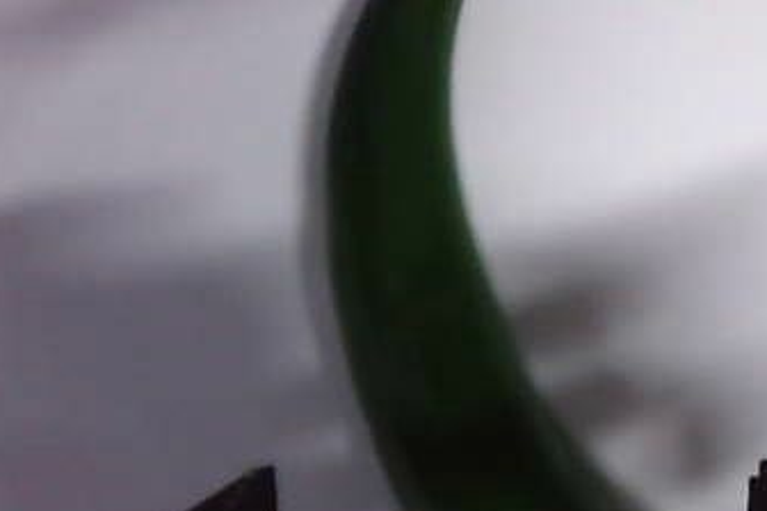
how far to the slim dark-green cucumber seen at <478, 404> from gripper tips in each direction
Give it in centimetres. No need to be exact.
The slim dark-green cucumber seen at <478, 404> is 1cm left, 0cm up and 2cm forward.
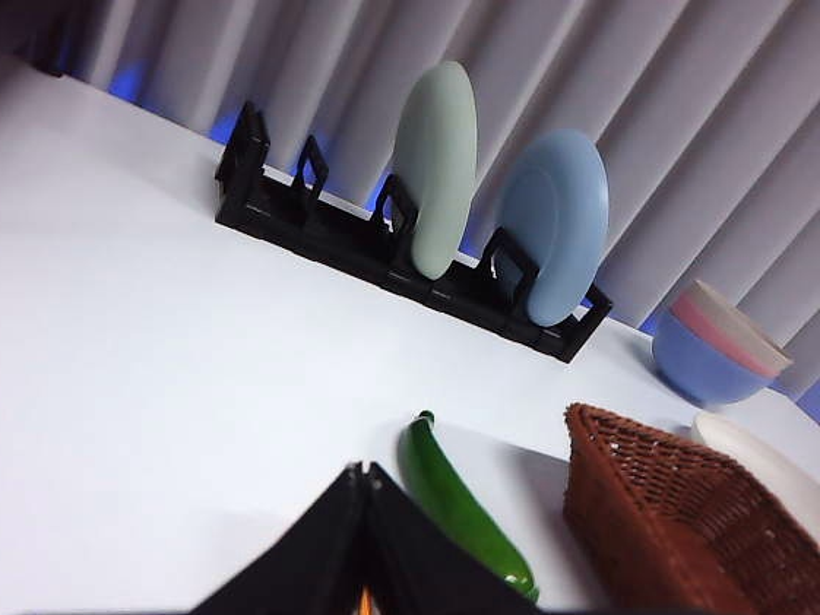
how far to the cucumber seen at <462, 504> from gripper tips in each direction
Give it in centimetres. No need to be exact.
The cucumber seen at <462, 504> is 5cm right, 13cm down and 19cm forward.
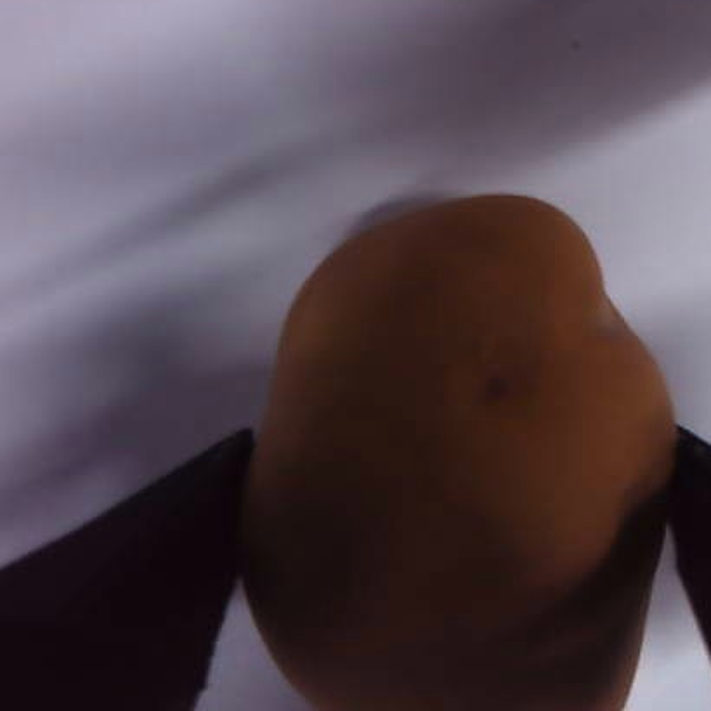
how far to the potato seen at <472, 450> from gripper tips in each direction
Give it in centimetres. No need to be exact.
The potato seen at <472, 450> is 0cm right, 2cm up and 3cm back.
